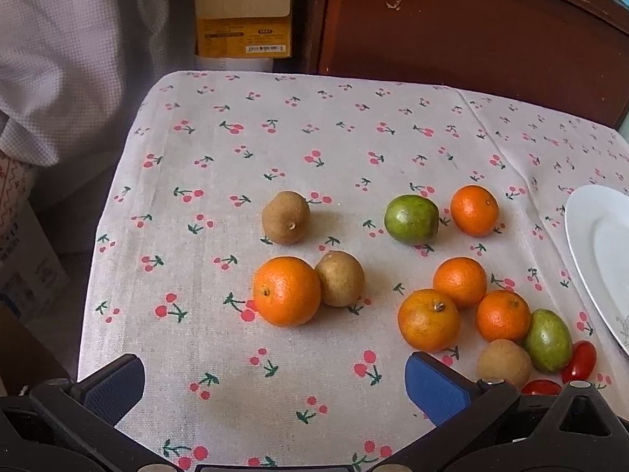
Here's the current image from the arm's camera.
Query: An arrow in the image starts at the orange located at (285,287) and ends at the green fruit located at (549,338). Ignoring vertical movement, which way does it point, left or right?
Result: Right
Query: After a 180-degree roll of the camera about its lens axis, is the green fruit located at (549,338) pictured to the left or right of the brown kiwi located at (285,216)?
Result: Left
